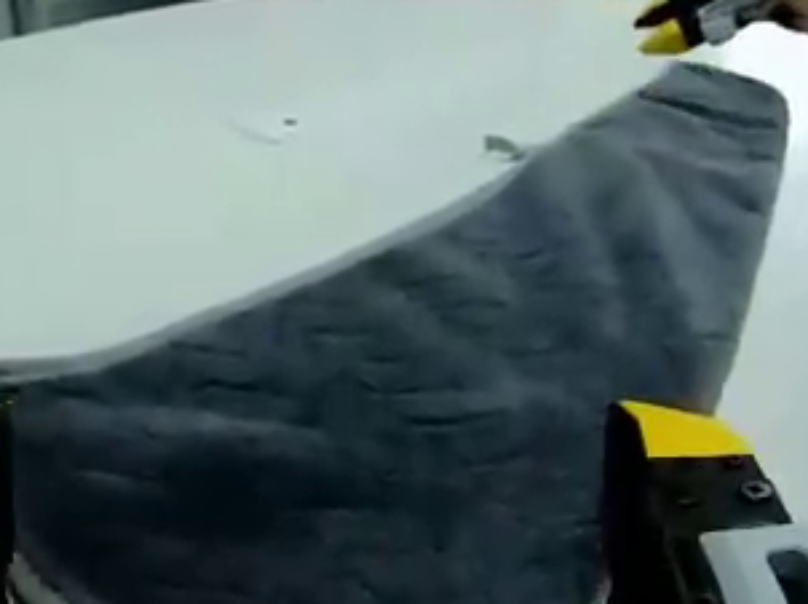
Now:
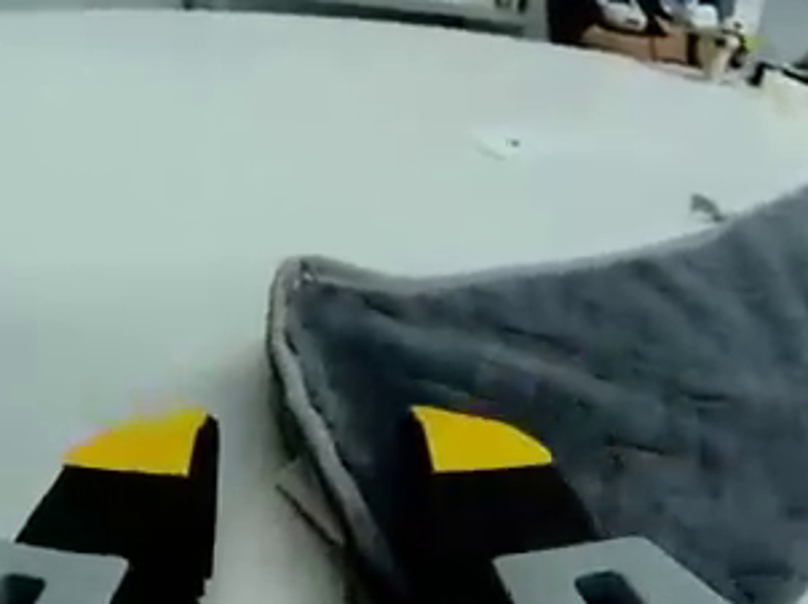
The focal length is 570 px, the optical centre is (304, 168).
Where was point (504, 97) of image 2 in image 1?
[296, 64]
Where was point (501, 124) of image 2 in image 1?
[285, 100]
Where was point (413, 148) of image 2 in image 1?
[182, 158]
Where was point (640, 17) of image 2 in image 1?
out of view
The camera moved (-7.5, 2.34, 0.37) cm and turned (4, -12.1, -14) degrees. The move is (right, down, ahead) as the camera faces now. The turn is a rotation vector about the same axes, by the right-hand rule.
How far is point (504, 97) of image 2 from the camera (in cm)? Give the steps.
Same point in image 1: (296, 64)
Lens distortion: too large to triangulate
Depth ≈ 56.2 cm
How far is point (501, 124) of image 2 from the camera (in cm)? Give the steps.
Same point in image 1: (285, 100)
Lens distortion: too large to triangulate
Depth ≈ 46.2 cm
